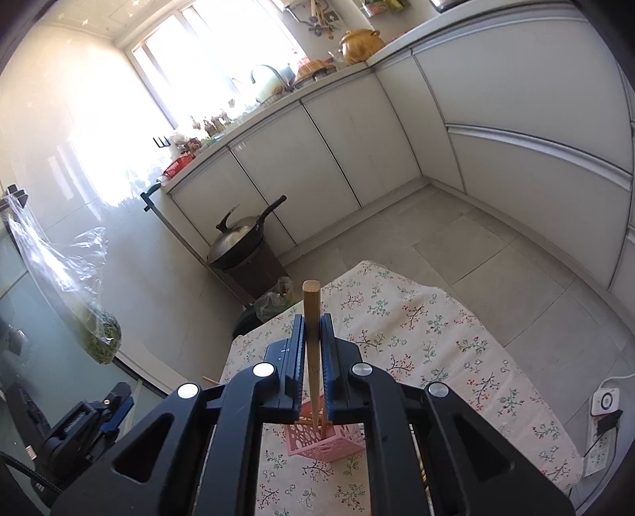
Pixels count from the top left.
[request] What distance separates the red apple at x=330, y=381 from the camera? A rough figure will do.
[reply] not found
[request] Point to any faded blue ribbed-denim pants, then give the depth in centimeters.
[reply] not in the image
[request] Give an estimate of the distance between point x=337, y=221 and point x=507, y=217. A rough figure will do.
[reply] ~86 cm
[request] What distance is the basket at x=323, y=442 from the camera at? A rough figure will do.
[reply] ~24 cm
